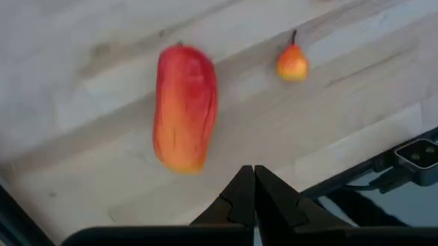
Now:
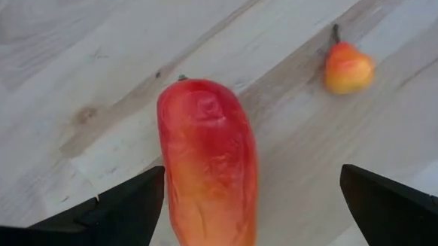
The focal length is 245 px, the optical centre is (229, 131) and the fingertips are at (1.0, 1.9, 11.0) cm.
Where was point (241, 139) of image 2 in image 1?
[209, 93]
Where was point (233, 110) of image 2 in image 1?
[210, 73]
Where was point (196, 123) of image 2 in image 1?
[184, 76]
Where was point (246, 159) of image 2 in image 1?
[210, 106]
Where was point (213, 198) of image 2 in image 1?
[183, 126]
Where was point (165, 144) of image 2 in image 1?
[159, 85]
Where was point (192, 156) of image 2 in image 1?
[176, 97]
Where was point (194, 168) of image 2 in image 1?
[176, 104]
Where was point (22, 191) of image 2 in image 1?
[43, 97]
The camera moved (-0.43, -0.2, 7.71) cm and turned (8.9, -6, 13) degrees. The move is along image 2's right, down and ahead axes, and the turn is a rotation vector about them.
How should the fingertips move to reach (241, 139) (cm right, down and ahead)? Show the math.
In image 1: (209, 93)
Lens distortion: small, but the shift is too small to rely on once the turn is undone
Depth by eye ~ 13.5 cm
Right of the camera = (x - centre x) * depth / focal length = (241 - 229) * 13.5 / 245 = 0.7 cm
Down from the camera = (y - centre y) * depth / focal length = (139 - 131) * 13.5 / 245 = 0.4 cm
From the fingertips = (right, down, depth) - fingertips = (0.7, 0.4, 13.5) - (1.0, 1.9, 11.0) = (-0.3, -1.5, 2.5) cm
Between the fingers? no
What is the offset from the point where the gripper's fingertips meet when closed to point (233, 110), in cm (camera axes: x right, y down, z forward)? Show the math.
In image 1: (210, 73)
Lens distortion: small
Without the rotation = (210, 73) rotated by (-8.9, 6, -13) degrees = (228, 115)
Disparity in x = 228 - 233 = -5 px, too small to triangulate
Depth by eye ~ 13.5 cm
Right of the camera = (x - centre x) * depth / focal length = (233 - 229) * 13.5 / 245 = 0.2 cm
Down from the camera = (y - centre y) * depth / focal length = (110 - 131) * 13.5 / 245 = -1.2 cm
From the fingertips = (right, down, depth) - fingertips = (0.2, -1.2, 13.5) - (1.0, 1.9, 11.0) = (-0.8, -3.1, 2.5) cm
Between the fingers? no
